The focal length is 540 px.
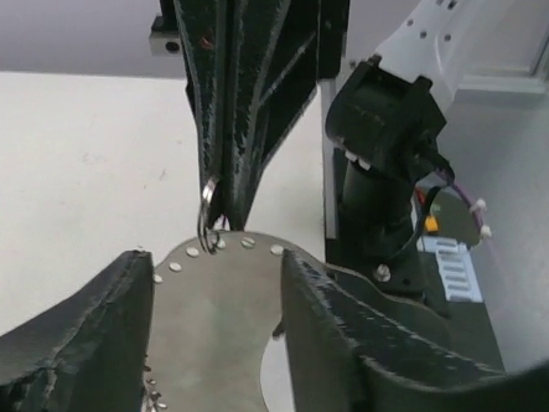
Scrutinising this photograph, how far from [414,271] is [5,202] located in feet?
1.28

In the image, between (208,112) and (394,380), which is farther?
(208,112)

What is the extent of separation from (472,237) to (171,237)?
0.28 meters

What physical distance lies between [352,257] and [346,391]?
0.41 metres

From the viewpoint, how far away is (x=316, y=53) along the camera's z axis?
19.3cm

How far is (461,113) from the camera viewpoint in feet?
2.21

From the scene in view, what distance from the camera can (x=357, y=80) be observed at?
442mm

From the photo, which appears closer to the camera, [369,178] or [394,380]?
[394,380]

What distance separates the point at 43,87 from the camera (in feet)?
2.18

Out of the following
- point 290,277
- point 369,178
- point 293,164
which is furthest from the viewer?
point 293,164

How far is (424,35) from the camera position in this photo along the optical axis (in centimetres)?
42.9

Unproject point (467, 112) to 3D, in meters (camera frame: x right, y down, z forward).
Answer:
(0.233, -0.114, 0.676)

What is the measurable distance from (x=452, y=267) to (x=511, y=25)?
0.37m

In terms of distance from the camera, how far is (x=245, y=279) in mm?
164

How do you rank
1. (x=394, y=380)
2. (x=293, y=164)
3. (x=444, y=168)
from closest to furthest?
(x=394, y=380), (x=444, y=168), (x=293, y=164)

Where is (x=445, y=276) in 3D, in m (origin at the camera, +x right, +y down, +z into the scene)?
(0.145, 0.060, 0.478)

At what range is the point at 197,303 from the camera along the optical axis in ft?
0.53

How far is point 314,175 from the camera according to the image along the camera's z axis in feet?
1.86

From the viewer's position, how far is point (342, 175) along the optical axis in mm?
555

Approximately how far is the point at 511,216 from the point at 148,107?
0.41 meters

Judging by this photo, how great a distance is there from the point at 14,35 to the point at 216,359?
28.12 inches

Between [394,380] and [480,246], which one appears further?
[480,246]

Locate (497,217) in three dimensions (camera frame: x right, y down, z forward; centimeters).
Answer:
(21.2, 1.1, 53.8)
